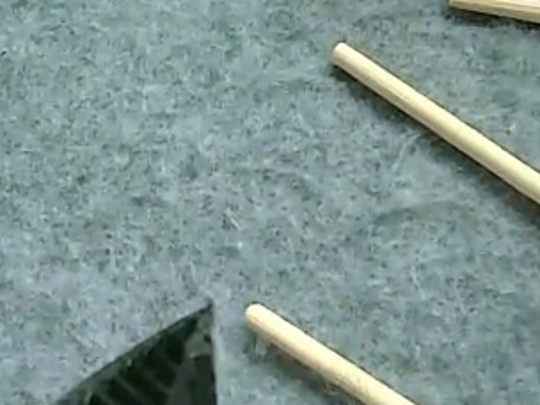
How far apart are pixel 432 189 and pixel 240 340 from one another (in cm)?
5.7

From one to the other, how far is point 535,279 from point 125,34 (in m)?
0.119

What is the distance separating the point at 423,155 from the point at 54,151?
0.092 m

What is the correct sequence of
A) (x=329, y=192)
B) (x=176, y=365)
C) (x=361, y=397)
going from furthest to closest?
(x=329, y=192)
(x=361, y=397)
(x=176, y=365)

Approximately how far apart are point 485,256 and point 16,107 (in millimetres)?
123

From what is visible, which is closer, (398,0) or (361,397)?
(361,397)

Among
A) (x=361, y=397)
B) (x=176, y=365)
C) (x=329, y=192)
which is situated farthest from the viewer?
(x=329, y=192)

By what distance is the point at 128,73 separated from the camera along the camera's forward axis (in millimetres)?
207

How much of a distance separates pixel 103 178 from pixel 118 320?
0.036 m

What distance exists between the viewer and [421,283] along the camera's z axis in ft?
0.603

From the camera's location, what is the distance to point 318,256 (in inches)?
7.38

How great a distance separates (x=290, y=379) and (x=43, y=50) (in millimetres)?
108

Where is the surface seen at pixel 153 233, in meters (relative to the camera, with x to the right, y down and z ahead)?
(-0.028, 0.008, 0.192)

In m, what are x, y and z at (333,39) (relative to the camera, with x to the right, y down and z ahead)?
(0.016, -0.042, 0.206)

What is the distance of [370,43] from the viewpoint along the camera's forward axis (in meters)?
0.205

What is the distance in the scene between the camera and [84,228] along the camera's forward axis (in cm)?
19.4

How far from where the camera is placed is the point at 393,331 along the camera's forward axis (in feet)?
0.593

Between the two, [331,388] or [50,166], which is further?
[50,166]

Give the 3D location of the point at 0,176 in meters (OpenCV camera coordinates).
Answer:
(-0.068, -0.007, 0.200)

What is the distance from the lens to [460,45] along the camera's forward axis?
20.3cm

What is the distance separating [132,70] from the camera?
0.680ft

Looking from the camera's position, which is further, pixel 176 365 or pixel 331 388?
pixel 331 388

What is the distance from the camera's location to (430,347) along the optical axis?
179mm
